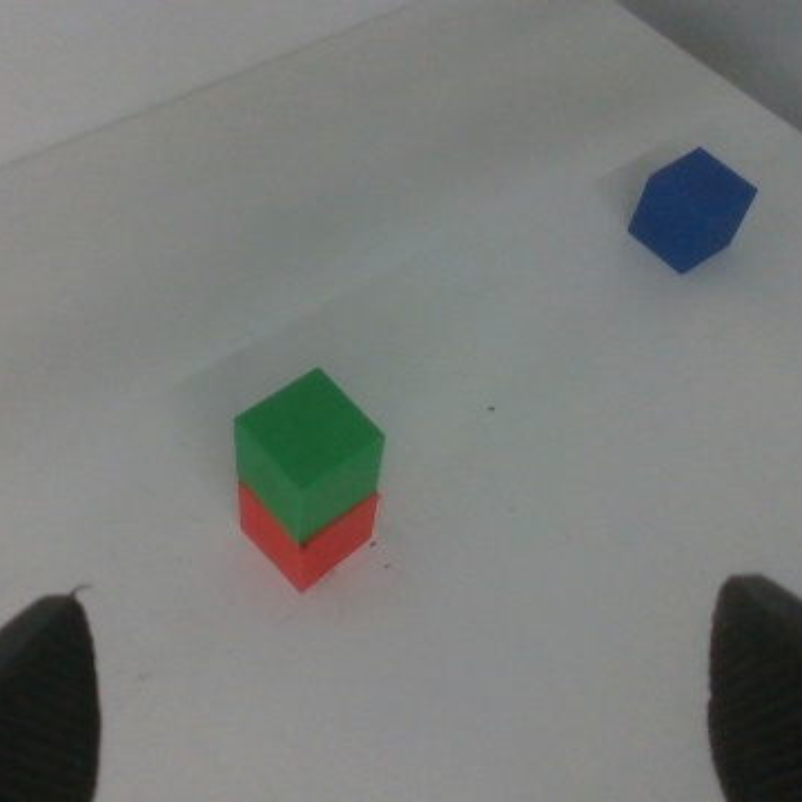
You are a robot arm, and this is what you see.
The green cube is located 0.33 m from the end effector's fingertips.
